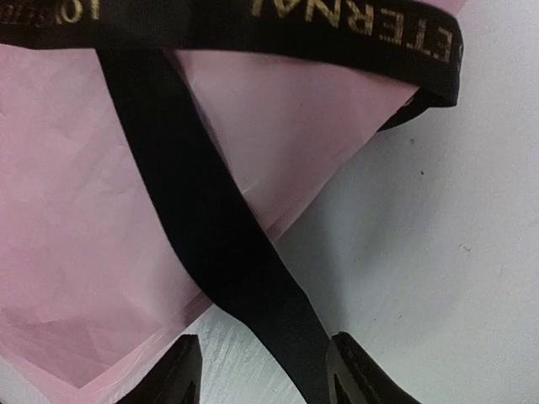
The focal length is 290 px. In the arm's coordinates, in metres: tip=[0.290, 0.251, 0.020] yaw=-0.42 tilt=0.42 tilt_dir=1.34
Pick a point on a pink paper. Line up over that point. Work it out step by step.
Pink paper: at (98, 294)
Where the gripper would land: (272, 327)
Gap right in the image ≈ -0.068 m
Gap up in the image ≈ 0.015 m
Image right, in the arm's axes = (cos(yaw), sin(yaw)) = (cos(-0.42), sin(-0.42)) = (0.913, -0.408)
Image up, in the arm's axes = (-sin(yaw), cos(yaw)) = (0.408, 0.913)
Move = gap right · image right + gap up · image up = -0.068 · (0.913, -0.408) + 0.015 · (0.408, 0.913) = (-0.056, 0.041) m
Goal = tip + move = (0.290, 0.251) + (-0.056, 0.041) = (0.234, 0.292) m
Length of the move = √((-0.056)² + 0.041²) = 0.069 m
Already lined up (within 0.02 m)? 0.069 ≥ 0.02, so no
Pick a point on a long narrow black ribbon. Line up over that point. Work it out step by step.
Long narrow black ribbon: at (221, 246)
Where the gripper would land: (272, 327)
Gap right in the image ≈ -0.014 m
Gap up in the image ≈ 0.037 m
Image right, in the arm's axes = (cos(yaw), sin(yaw)) = (cos(-0.42), sin(-0.42)) = (0.913, -0.408)
Image up, in the arm's axes = (-sin(yaw), cos(yaw)) = (0.408, 0.913)
Move = gap right · image right + gap up · image up = -0.014 · (0.913, -0.408) + 0.037 · (0.408, 0.913) = (0.002, 0.039) m
Goal = tip + move = (0.290, 0.251) + (0.002, 0.039) = (0.292, 0.290) m
Length of the move = √(0.002² + 0.039²) = 0.039 m
Already lined up (within 0.02 m)? 0.039 ≥ 0.02, so no
